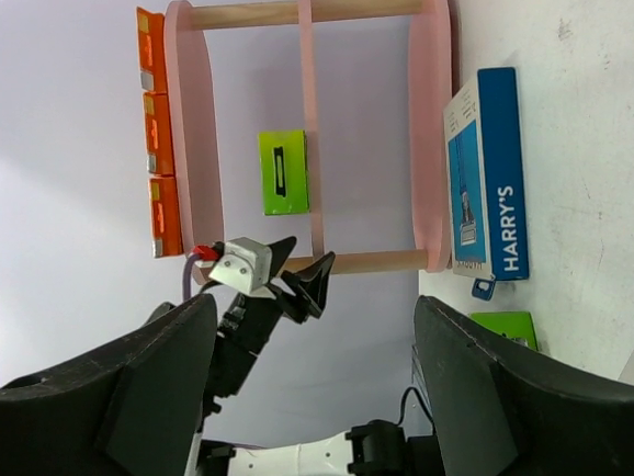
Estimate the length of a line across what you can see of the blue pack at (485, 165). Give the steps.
Physical span ≈ 20.7 cm
Endpoints: (480, 69), (492, 295)
Span in pixels = √((492 − 480)² + (295 − 69)²) = 226 px
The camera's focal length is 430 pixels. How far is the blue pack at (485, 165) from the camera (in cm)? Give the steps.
Depth = focal length × physical span / span in pixels = 430 × 20.7 / 226 = 39.4 cm
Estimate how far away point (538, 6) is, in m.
0.34
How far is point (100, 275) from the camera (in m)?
0.88
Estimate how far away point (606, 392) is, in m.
0.06
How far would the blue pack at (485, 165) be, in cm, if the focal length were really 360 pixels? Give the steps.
Depth = focal length × physical span / span in pixels = 360 × 20.7 / 226 = 33.0 cm
